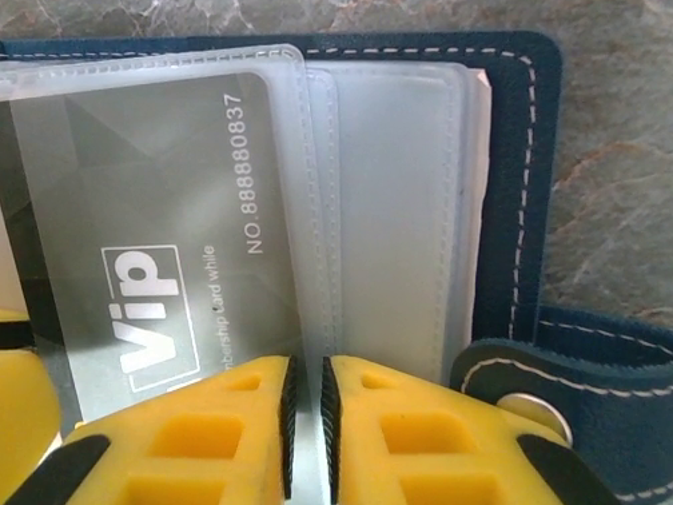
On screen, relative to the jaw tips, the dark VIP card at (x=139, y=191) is higher.
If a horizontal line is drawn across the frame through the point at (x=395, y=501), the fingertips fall above it.
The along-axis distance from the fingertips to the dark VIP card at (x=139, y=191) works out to 0.4 in.
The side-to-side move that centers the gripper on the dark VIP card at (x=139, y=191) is 1.2 in left.
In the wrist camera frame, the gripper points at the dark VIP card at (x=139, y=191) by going up.
